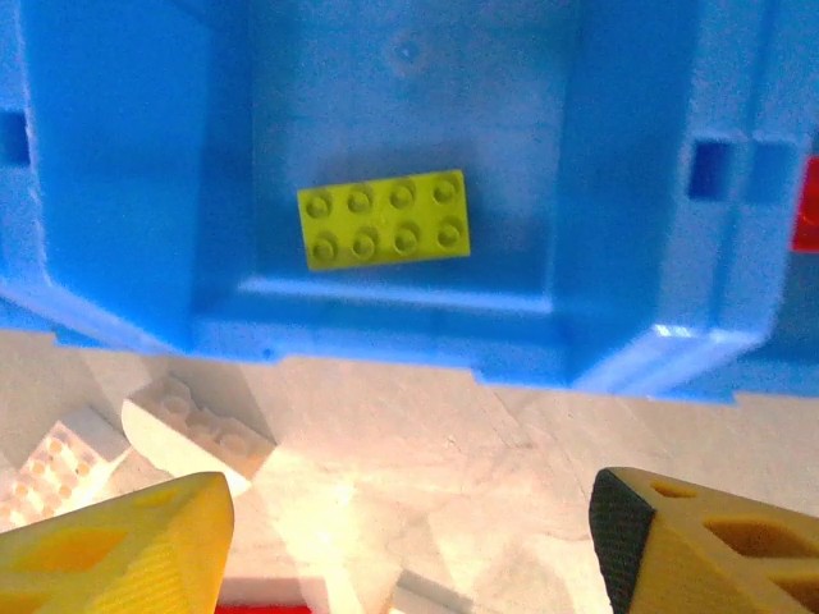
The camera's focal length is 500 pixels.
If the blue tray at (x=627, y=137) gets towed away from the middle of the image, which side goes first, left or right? right
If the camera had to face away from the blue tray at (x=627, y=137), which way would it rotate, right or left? left
